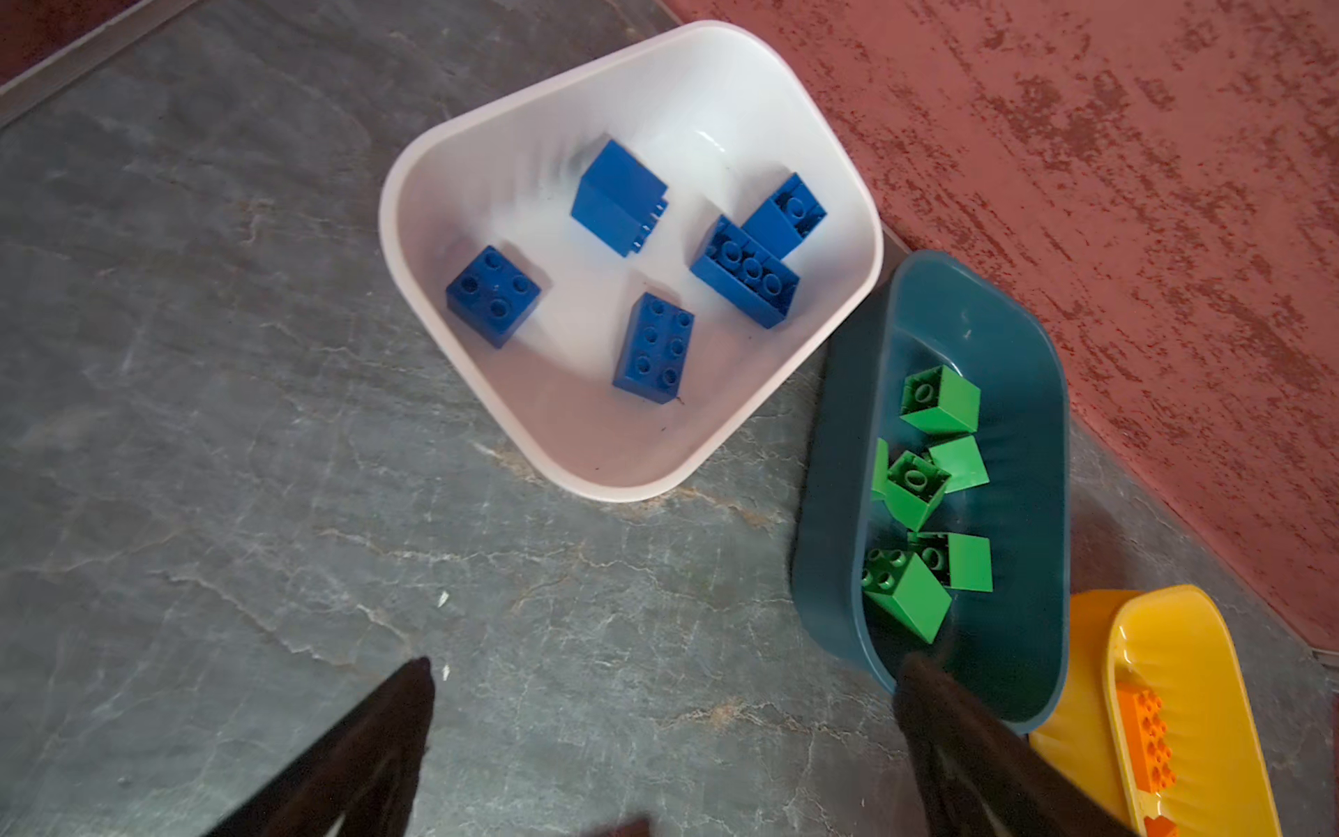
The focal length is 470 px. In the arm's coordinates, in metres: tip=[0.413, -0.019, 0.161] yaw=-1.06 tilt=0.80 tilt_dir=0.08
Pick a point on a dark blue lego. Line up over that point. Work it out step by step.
Dark blue lego: pixel (788, 216)
Spot straight below the gripper: (538, 601)
Gap right in the picture ≈ 0.127 m
Gap up in the picture ≈ 0.203 m
Picture right, in the arm's axes = (cos(yaw), sin(yaw)) = (cos(-1.06), sin(-1.06)) = (0.489, -0.872)
Picture up, in the arm's axes = (-sin(yaw), cos(yaw)) = (0.872, 0.489)
Move = gap right × picture right + gap up × picture up = 0.127 × (0.489, -0.872) + 0.203 × (0.872, 0.489) = (0.239, -0.011) m
New position = tip + move = (0.413, -0.019) + (0.239, -0.011) = (0.652, -0.030) m
Length of the move = √(0.239² + (-0.011)²) = 0.239 m
Lined up already (within 0.02 m)? 0.239 ≥ 0.02, so no
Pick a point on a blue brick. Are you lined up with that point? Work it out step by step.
Blue brick: pixel (490, 294)
Spot straight below the gripper: (538, 601)
Gap right in the picture ≈ -0.033 m
Gap up in the picture ≈ 0.133 m
Picture right, in the arm's axes = (cos(yaw), sin(yaw)) = (cos(-1.06), sin(-1.06)) = (0.489, -0.872)
Picture up, in the arm's axes = (-sin(yaw), cos(yaw)) = (0.872, 0.489)
Move = gap right × picture right + gap up × picture up = -0.033 × (0.489, -0.872) + 0.133 × (0.872, 0.489) = (0.100, 0.094) m
New position = tip + move = (0.413, -0.019) + (0.100, 0.094) = (0.513, 0.075) m
Length of the move = √(0.100² + 0.094²) = 0.137 m
Lined up (within 0.02 m)? 0.137 ≥ 0.02, so no
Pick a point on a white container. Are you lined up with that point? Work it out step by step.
White container: pixel (699, 100)
Spot straight below the gripper: (538, 601)
Gap right in the picture ≈ 0.075 m
Gap up in the picture ≈ 0.271 m
Picture right, in the arm's axes = (cos(yaw), sin(yaw)) = (cos(-1.06), sin(-1.06)) = (0.489, -0.872)
Picture up, in the arm's axes = (-sin(yaw), cos(yaw)) = (0.872, 0.489)
Move = gap right × picture right + gap up × picture up = 0.075 × (0.489, -0.872) + 0.271 × (0.872, 0.489) = (0.273, 0.067) m
New position = tip + move = (0.413, -0.019) + (0.273, 0.067) = (0.686, 0.048) m
Length of the move = √(0.273² + 0.067²) = 0.281 m
Lined up (within 0.02 m)? 0.281 ≥ 0.02, so no
